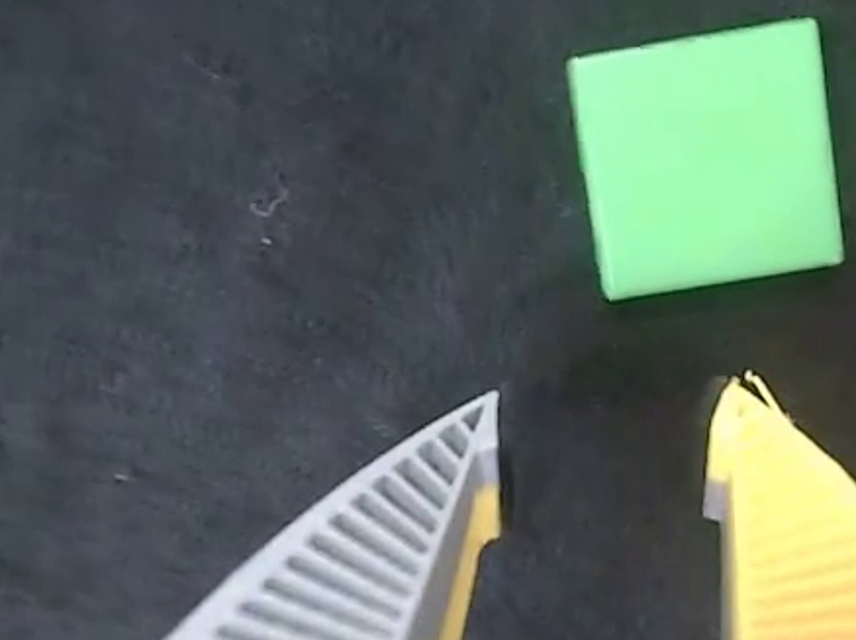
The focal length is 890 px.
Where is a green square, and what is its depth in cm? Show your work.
Location: (702, 130)
Endpoints: (586, 179), (829, 140)
Size in the image = √((829 - 586)² + (179 - 140)²) = 246 px
True size ≈ 3.5 cm
Distance from the camera = focal length × true size / size in the image = 890 × 3.5 / 246 = 12.7 cm
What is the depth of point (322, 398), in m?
0.143
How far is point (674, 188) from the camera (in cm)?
12.7
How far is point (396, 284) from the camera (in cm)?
14.0
